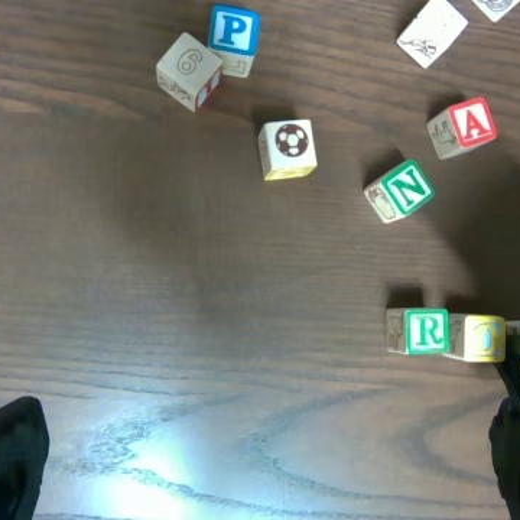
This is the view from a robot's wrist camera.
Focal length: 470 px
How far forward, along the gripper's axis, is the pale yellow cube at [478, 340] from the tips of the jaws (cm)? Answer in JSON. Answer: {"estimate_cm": 18.3}
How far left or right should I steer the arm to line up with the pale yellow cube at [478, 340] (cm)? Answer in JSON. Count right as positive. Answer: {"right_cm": 14.1}
